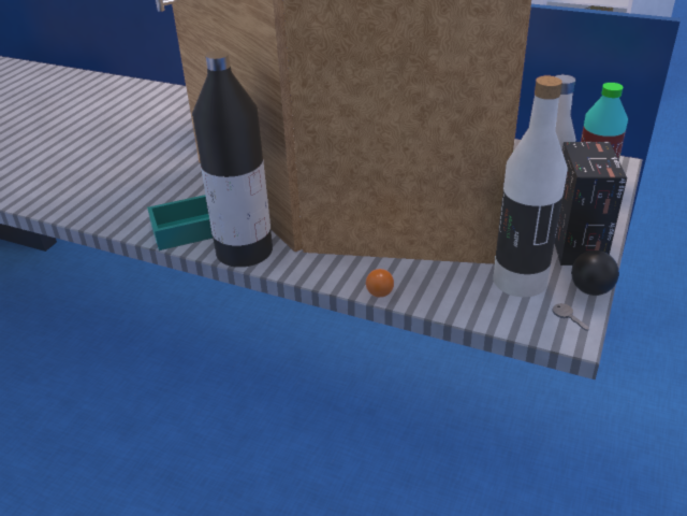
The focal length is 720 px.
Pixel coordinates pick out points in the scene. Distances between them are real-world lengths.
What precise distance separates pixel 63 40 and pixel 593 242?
5.296ft

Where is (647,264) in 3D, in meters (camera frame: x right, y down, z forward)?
(0.875, 0.020, 2.079)

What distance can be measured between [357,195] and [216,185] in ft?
0.654

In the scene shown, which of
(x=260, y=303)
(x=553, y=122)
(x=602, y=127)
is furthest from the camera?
(x=260, y=303)

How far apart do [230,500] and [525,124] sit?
1.027 metres

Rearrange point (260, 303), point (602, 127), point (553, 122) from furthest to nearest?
1. point (260, 303)
2. point (602, 127)
3. point (553, 122)

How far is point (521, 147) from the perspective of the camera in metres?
0.903

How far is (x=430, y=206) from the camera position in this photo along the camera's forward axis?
3.363ft

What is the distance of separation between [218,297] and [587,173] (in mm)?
1266

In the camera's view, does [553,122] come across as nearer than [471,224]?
Yes

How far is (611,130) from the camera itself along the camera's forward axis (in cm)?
115.3

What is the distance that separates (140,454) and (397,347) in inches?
26.26

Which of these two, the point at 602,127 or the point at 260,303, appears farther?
the point at 260,303

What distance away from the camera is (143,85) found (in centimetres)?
164.2

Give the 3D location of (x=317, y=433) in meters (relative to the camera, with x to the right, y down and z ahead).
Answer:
(-0.059, 0.394, 1.624)

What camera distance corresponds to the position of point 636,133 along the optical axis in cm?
151.9

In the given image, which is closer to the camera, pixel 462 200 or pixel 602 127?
pixel 462 200

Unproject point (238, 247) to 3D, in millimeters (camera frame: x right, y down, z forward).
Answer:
(-153, -15, 1060)

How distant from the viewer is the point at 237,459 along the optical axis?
157.3 centimetres

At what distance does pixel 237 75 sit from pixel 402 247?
1.137 feet

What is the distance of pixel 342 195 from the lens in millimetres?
1034

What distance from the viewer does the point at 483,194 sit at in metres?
1.000

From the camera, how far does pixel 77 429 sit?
65.16 inches
